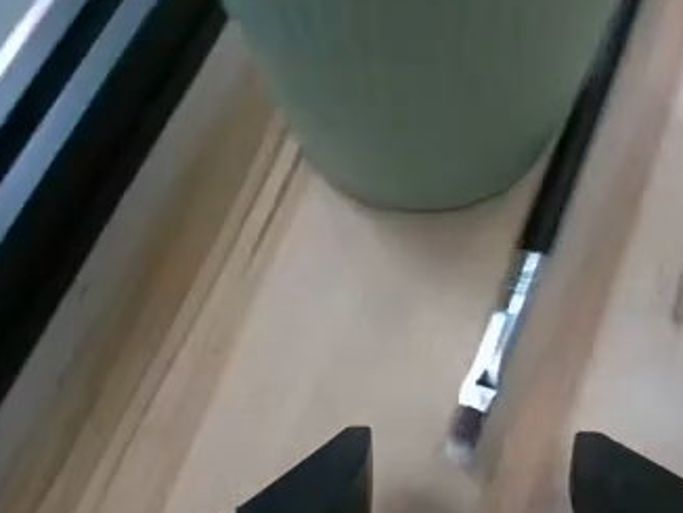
> If you guide a person facing the camera toward the thin dark-handled paintbrush near <518, 304> by clock directions, with 12 straight ahead, is it closer to 3 o'clock or 9 o'clock?
9 o'clock
> If this photo were rotated 180 degrees, which side would the thin dark-handled paintbrush near <518, 304> be on, left or right?
left
